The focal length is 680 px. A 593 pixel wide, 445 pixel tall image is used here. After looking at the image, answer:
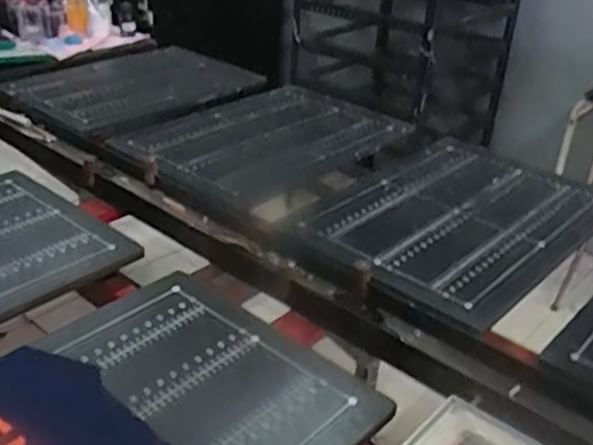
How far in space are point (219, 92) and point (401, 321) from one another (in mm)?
920

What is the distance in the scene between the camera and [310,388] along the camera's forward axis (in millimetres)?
819

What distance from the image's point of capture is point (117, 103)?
1.53m

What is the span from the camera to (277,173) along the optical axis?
4.325 ft

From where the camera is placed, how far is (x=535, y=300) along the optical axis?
7.298 feet

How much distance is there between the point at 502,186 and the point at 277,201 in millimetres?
431

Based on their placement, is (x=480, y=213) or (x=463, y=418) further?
(x=480, y=213)

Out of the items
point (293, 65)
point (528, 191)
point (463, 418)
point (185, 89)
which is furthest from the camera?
point (293, 65)

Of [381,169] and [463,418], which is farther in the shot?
[381,169]

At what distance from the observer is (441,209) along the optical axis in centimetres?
121.8

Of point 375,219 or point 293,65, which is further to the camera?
point 293,65

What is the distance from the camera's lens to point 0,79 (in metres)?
1.58

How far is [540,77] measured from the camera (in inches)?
97.43

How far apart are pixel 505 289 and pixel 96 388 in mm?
597

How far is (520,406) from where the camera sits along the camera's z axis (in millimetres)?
776

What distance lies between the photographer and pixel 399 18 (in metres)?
2.64

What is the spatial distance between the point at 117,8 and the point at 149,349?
136.2 centimetres

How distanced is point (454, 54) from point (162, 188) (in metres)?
1.38

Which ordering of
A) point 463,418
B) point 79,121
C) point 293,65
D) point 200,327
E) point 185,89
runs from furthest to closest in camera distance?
1. point 293,65
2. point 185,89
3. point 79,121
4. point 200,327
5. point 463,418

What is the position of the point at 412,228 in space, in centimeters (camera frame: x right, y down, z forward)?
(19.4, 1.0, 115.4)

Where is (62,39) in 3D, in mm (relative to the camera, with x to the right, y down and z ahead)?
(-652, -510, 1877)

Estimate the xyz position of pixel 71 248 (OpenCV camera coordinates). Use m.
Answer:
(-0.343, 0.039, 1.029)

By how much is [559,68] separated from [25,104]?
182.5 cm
